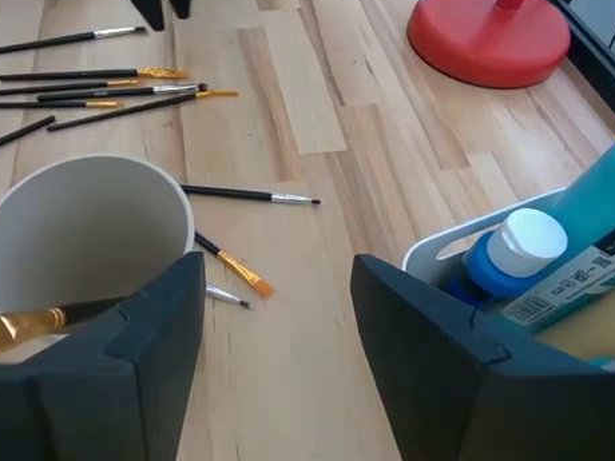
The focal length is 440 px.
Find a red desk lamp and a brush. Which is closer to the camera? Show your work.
Red desk lamp: pixel (489, 34), depth ≈ 40.1 cm
Brush: pixel (261, 286), depth ≈ 28.9 cm
Compare the depths: 28.9 < 40.1
Closer to the camera: brush
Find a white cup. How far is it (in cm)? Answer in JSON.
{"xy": [88, 229], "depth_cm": 21.6}
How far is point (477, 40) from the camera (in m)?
0.397
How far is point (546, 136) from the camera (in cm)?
36.9
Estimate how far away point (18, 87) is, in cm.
39.6
